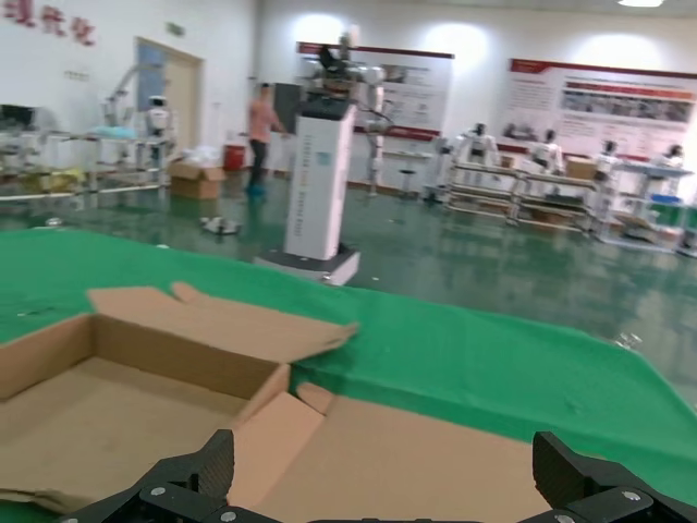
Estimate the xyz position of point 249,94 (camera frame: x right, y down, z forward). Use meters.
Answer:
(-1.749, -2.942, 7.362)

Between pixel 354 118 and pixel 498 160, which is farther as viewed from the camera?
pixel 498 160

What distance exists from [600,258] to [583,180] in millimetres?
1428

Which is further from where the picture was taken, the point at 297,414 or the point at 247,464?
the point at 297,414

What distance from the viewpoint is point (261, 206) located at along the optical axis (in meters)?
5.439

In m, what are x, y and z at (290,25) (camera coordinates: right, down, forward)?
(-0.972, -3.820, 6.784)

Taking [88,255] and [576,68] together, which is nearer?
[88,255]

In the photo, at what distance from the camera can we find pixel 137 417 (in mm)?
398

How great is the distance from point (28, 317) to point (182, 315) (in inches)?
7.82

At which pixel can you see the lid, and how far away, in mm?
[436,459], 384 mm

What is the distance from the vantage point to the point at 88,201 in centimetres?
463.5

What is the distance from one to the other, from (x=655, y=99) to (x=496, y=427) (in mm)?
6999

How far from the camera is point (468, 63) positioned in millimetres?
6224

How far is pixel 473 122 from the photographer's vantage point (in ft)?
20.909

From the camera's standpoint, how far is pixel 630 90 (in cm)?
576.0

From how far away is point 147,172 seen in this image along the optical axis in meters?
5.548

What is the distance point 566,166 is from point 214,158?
16.206 ft

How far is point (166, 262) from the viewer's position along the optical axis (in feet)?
2.662
